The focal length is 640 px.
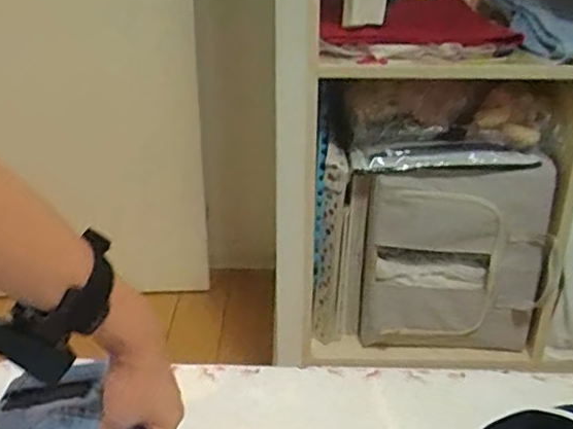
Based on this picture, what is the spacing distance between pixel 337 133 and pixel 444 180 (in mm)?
210

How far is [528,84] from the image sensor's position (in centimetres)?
110.9

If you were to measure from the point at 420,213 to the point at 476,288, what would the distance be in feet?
0.63

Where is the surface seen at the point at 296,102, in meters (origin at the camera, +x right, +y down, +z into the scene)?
(0.016, -0.185, 1.056)

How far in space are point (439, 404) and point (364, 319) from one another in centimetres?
62.0

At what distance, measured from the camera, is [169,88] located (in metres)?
1.44

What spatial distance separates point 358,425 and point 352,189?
0.59 metres

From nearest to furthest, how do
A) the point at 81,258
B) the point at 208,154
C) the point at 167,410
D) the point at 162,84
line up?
the point at 81,258 < the point at 167,410 < the point at 162,84 < the point at 208,154

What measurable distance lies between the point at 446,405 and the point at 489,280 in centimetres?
61.1

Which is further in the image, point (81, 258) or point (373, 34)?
point (373, 34)

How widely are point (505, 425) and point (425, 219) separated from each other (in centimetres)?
68.6

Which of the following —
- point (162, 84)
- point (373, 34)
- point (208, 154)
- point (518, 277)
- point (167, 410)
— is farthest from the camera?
point (208, 154)

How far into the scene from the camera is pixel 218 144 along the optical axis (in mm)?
1531

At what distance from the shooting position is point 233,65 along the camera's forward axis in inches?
49.49

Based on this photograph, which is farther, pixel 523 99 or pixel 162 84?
pixel 162 84

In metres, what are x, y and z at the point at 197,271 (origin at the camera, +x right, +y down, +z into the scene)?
(-0.218, 0.139, 1.573)

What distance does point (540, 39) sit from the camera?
1107mm

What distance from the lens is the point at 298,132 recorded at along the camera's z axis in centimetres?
107.8

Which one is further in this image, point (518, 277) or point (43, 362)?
point (518, 277)

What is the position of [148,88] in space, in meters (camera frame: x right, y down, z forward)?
(-0.309, -0.282, 1.439)

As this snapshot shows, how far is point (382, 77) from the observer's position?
1.09m

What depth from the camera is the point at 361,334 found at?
50.73 inches

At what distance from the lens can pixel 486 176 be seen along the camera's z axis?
45.70 inches
